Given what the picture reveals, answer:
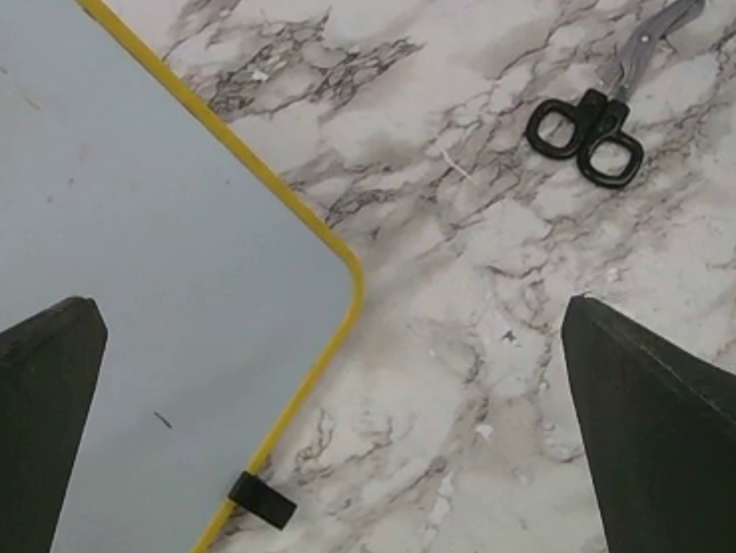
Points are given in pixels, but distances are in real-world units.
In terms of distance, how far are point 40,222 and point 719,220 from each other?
32.1 centimetres

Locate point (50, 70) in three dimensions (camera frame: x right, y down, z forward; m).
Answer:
(-0.103, -0.067, 0.248)

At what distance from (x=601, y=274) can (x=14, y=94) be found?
279mm

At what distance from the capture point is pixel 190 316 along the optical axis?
1.000 feet

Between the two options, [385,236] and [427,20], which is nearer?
[385,236]

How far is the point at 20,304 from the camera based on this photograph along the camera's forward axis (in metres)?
0.261

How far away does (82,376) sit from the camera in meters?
0.143

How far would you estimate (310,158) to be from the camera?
41.3cm

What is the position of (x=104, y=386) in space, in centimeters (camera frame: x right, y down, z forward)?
(-9.6, 4.0, 28.8)

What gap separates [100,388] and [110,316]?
27 millimetres

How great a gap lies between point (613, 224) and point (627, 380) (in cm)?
29.9

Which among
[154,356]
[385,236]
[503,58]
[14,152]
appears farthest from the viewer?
[503,58]

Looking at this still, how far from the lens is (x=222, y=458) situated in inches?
13.09

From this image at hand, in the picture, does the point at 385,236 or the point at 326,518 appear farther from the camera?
the point at 385,236

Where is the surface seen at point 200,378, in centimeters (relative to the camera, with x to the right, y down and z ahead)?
(-6.7, 4.0, 31.6)

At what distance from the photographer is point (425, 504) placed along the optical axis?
365mm

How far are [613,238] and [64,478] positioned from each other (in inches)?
12.56

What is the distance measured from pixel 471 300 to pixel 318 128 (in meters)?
0.123

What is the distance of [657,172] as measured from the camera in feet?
1.332

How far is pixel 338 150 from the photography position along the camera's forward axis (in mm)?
414

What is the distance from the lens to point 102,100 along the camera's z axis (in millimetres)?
261

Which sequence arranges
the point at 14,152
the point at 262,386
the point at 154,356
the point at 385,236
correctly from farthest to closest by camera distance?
the point at 385,236 → the point at 262,386 → the point at 154,356 → the point at 14,152

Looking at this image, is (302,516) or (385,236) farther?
(385,236)
